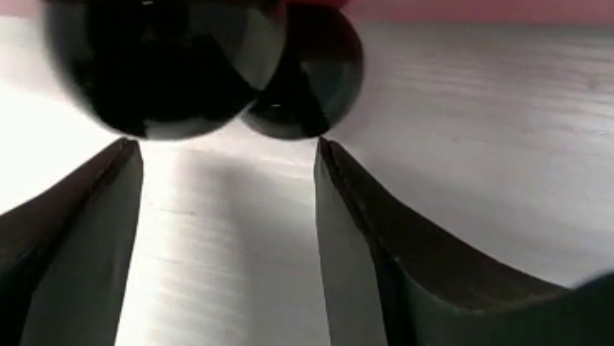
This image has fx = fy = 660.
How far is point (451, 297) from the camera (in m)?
0.067
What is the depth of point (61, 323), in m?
0.090
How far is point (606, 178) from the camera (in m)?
0.149
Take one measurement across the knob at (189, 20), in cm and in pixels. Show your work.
Physical size ≈ 2.9 cm
Endpoints: (44, 20), (284, 20)
Size in the image = 284 - 44 = 240 px
